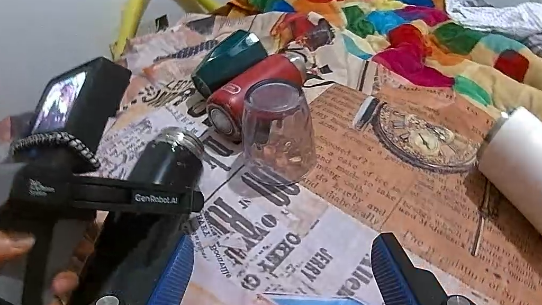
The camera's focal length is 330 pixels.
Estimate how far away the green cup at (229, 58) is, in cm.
41.5
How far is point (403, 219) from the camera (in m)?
0.281
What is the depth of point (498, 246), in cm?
24.8
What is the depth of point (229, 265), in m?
0.264
